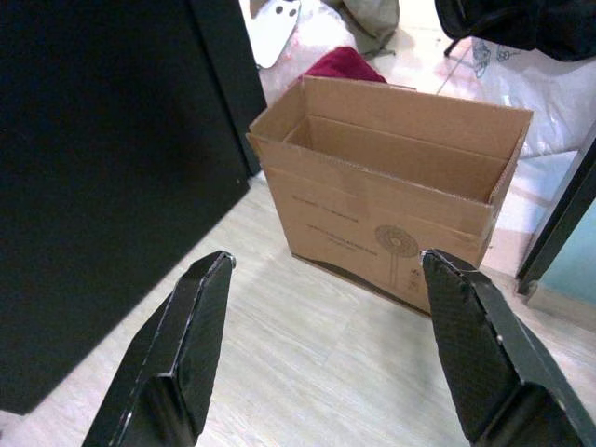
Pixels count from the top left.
Is the point at (575, 336) more in the foreground than the cardboard box located at (386, 201)? Write 1 for yes and 0 for no.
=> 0
Is the point at (76, 386) further back in the scene than the small round printed emblem located at (398, 243)? Write 1 for yes and 0 for no.
=> 1
what is distance of the point at (214, 51) to the camera
Report lengths in centimetres.
=> 84.2 centimetres.
From the camera's point of view, which is nearer: the point at (373, 328) or the point at (395, 261)?
=> The point at (395, 261).
Which is closer: the point at (478, 291), the point at (567, 247)?
=> The point at (478, 291).
